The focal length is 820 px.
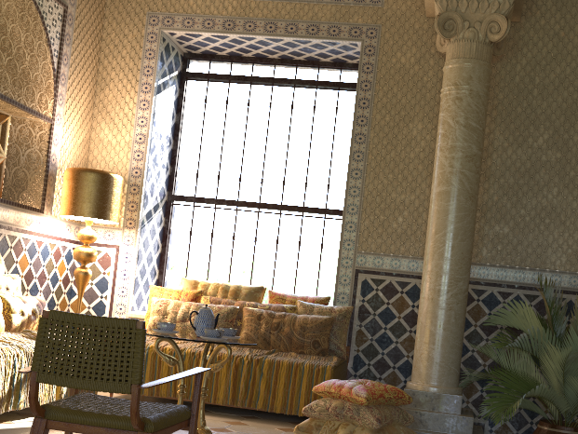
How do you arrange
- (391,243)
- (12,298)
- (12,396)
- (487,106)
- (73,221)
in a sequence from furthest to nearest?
(73,221)
(391,243)
(487,106)
(12,298)
(12,396)

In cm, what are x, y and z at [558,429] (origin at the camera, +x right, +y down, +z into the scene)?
(293, 230, 864)

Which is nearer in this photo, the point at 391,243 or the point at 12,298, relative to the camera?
the point at 12,298

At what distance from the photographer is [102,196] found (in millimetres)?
10555

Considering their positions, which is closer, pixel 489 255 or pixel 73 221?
pixel 489 255

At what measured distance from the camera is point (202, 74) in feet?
41.4

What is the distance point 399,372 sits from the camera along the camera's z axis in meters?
10.5

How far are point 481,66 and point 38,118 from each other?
215 inches

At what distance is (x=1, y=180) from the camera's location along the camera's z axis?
33.4 ft

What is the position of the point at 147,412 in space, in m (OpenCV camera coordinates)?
(-0.84, 1.16, 4.89)

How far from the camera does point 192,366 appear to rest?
383 inches

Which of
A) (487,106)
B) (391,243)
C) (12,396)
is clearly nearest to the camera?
(12,396)

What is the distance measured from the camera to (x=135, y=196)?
11572mm

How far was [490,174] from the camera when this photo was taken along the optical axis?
1063cm

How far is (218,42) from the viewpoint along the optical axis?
39.4 ft

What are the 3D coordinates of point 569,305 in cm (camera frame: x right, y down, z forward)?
(356, 111, 1023)

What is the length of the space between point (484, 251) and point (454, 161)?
142 cm

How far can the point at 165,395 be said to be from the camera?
9.77m

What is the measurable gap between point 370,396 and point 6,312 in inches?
151

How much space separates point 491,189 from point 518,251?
88 cm

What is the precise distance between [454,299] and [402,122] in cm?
262

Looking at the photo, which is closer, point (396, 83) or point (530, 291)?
point (530, 291)

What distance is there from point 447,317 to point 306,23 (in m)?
4.47
